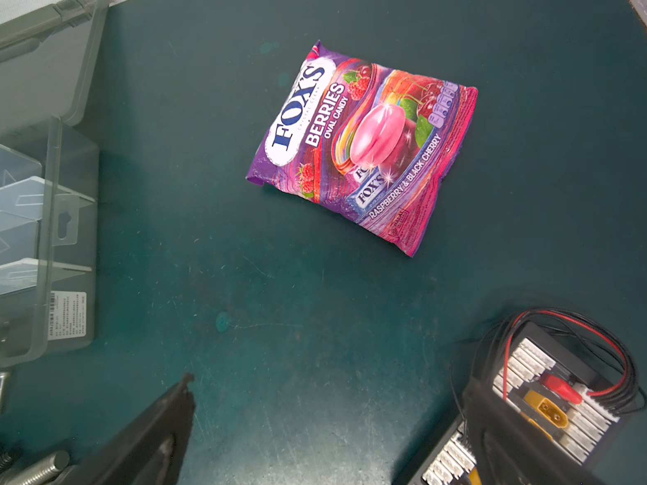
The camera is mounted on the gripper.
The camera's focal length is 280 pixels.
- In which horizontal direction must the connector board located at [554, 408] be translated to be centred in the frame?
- Left
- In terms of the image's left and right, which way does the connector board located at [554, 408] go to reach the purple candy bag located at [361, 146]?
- Left
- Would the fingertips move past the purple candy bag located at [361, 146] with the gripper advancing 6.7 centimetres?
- No
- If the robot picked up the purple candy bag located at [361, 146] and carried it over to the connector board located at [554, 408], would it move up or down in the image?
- Down
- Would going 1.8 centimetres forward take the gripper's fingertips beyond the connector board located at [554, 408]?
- No
